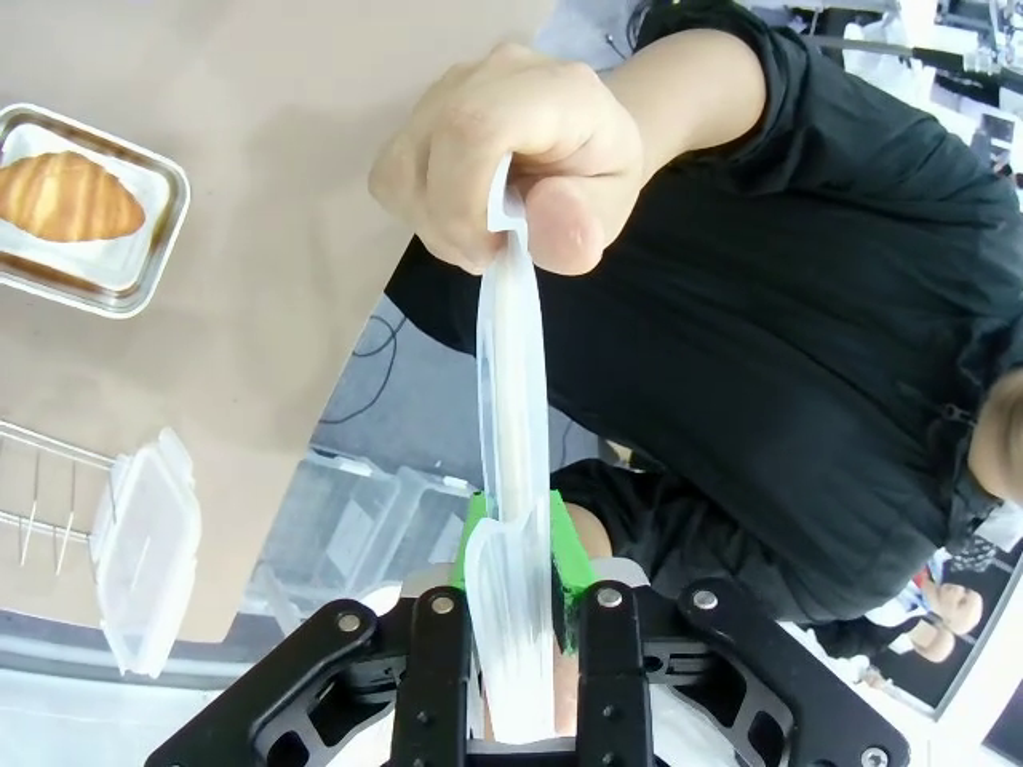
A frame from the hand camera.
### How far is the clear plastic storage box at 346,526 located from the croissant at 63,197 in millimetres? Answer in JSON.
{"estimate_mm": 1533}

